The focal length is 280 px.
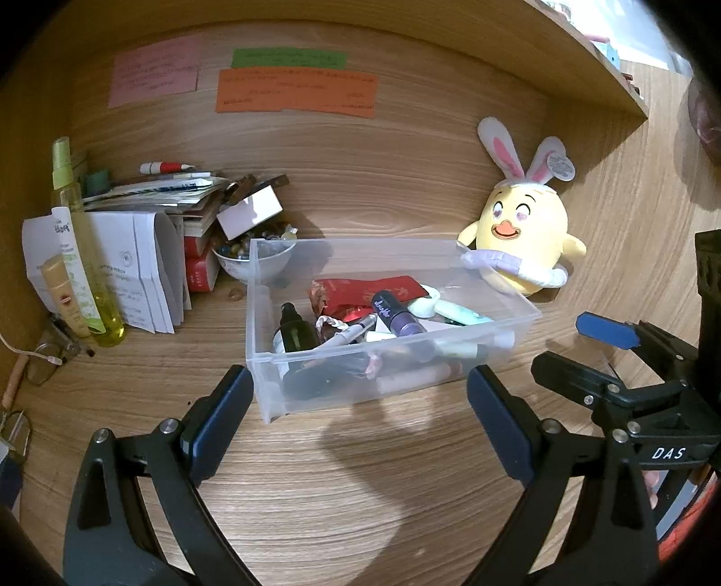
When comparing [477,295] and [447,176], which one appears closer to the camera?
[477,295]

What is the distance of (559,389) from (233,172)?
0.396m

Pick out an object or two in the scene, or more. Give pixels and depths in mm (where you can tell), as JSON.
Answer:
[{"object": "dark green bottle", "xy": [293, 331], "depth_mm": 228}, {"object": "red packet", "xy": [360, 288], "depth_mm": 304}, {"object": "purple tube", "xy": [399, 315], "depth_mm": 241}, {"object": "white pen", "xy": [349, 336], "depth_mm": 225}, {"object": "yellow spray bottle", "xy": [78, 252]}, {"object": "small bowl", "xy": [234, 267], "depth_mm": 289}]

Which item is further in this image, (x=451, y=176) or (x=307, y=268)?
(x=451, y=176)

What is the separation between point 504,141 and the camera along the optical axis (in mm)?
336

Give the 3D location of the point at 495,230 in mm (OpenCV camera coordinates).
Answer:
(194, -89, 359)

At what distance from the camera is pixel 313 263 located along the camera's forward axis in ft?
0.985

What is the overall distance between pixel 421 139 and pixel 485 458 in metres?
0.395

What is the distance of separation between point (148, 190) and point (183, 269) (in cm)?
9.6

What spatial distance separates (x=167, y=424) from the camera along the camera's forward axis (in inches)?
2.43

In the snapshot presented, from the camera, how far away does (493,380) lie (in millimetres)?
90

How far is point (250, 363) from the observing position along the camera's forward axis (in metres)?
0.144

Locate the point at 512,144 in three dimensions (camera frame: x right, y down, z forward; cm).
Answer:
(23.4, -22.9, 33.7)

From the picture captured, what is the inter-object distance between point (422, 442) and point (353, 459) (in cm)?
5.5

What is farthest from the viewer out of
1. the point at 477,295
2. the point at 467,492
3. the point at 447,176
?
the point at 447,176

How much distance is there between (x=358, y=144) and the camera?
33.7cm

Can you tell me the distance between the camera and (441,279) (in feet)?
1.224

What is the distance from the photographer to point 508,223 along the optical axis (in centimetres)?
34.0
